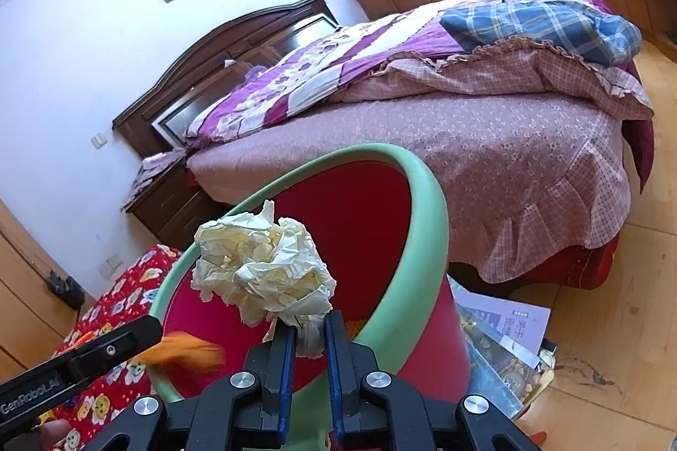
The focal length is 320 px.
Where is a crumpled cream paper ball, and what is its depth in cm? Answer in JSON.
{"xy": [262, 266], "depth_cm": 10.9}
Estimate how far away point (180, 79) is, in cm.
183.2
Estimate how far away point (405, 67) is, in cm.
55.6
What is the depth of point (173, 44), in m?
1.767
